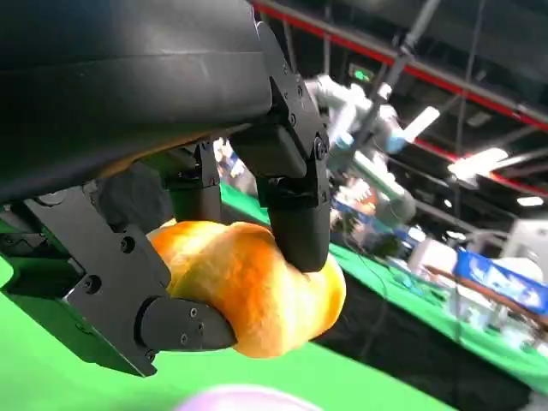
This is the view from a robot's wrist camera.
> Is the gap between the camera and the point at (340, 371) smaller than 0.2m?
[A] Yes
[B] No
B
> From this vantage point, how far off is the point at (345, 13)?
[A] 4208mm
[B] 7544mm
A
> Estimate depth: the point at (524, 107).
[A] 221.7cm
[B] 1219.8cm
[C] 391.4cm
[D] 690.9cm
C
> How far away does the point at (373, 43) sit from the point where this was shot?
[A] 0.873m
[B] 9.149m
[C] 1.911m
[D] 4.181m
D
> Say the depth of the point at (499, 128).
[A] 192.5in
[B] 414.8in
A
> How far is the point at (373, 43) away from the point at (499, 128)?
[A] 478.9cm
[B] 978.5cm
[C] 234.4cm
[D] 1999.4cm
C
